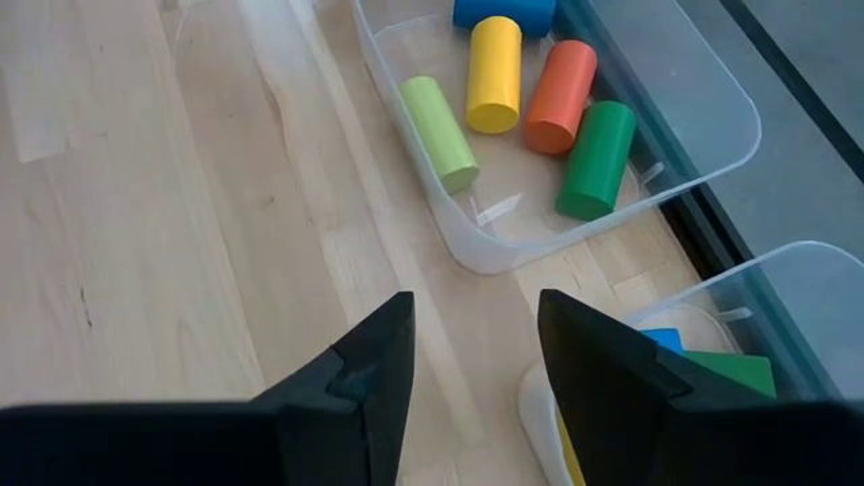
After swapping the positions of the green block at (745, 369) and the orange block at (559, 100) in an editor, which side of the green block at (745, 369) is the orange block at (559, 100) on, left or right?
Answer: right
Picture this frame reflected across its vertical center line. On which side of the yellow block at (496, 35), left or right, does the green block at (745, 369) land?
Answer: left
